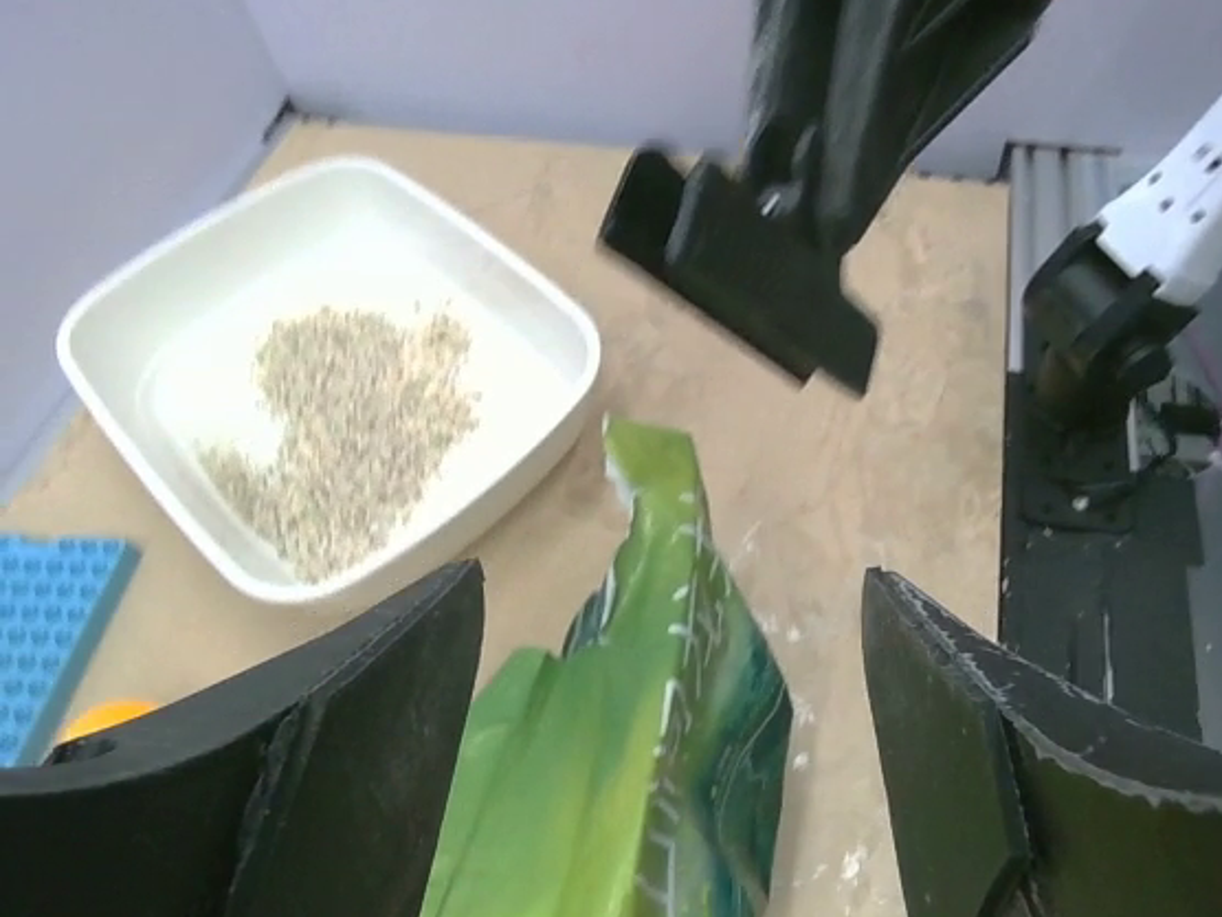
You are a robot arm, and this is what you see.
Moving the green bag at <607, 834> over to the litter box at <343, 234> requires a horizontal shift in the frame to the left.
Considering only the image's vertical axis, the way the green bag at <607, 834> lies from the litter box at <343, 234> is down.
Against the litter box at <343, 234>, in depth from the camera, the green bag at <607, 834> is closer.
